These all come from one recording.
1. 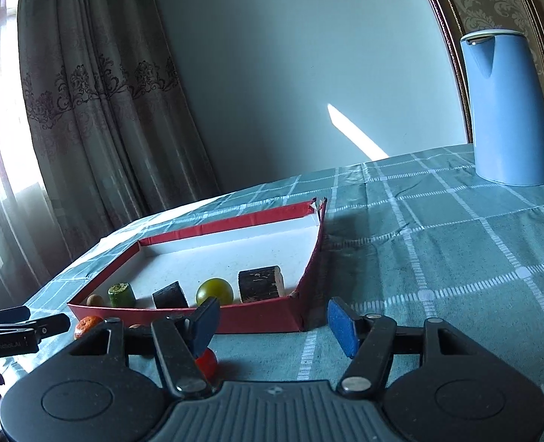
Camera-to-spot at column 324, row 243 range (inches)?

Around 12.2 inches.

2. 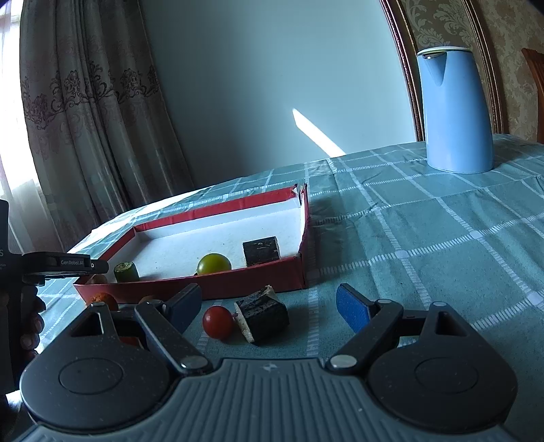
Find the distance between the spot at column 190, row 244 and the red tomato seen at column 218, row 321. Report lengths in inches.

Around 8.0 inches.

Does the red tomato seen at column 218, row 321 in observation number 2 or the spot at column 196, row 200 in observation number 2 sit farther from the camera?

The spot at column 196, row 200 in observation number 2.

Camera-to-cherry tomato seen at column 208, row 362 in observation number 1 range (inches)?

Around 6.6 inches.

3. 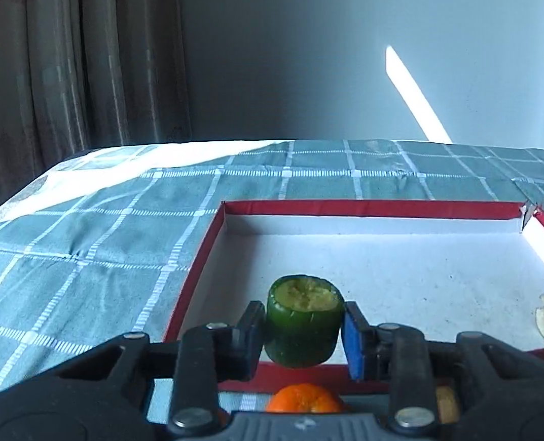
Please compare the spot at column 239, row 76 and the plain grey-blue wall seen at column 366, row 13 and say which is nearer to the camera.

The plain grey-blue wall seen at column 366, row 13.

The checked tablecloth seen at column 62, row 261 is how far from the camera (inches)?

Around 12.6 inches.

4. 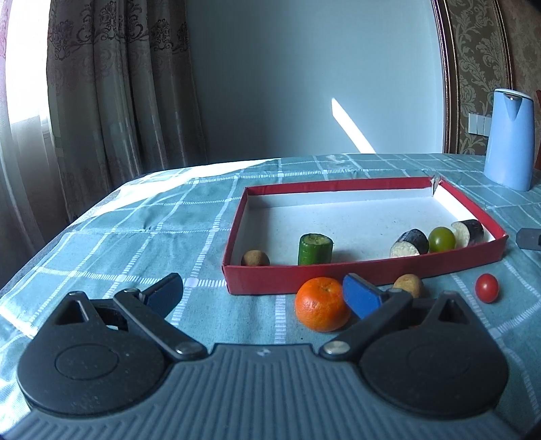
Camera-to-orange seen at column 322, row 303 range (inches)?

Around 6.3 inches.

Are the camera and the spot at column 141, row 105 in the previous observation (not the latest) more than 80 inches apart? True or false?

False.

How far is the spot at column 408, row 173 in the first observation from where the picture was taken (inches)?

Around 17.4 inches.

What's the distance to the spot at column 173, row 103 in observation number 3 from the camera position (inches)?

Around 48.3 inches.

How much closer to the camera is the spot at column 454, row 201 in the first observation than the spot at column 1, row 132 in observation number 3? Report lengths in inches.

15.6 inches.

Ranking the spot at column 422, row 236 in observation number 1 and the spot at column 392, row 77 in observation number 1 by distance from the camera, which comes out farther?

The spot at column 392, row 77 in observation number 1.

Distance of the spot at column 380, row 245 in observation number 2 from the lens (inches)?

Around 9.2 inches.

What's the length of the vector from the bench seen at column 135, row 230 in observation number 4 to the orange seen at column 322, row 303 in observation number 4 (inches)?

Around 11.7 inches.

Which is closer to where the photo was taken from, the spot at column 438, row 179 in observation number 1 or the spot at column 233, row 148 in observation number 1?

The spot at column 438, row 179 in observation number 1.

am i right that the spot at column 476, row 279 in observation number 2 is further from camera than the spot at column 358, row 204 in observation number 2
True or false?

False.

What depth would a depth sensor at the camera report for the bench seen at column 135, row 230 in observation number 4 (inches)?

Around 13.5 inches.

